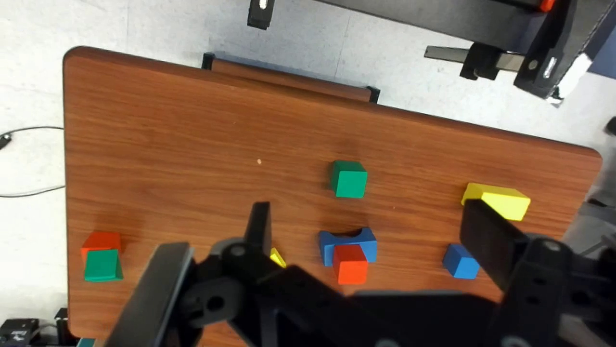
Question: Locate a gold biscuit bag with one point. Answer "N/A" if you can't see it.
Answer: N/A

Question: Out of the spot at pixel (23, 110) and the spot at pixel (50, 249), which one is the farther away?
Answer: I'd go with the spot at pixel (50, 249).

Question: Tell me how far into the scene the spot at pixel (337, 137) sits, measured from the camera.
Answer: About 38.2 centimeters.

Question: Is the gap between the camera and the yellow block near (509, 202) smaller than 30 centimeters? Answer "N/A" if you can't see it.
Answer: no

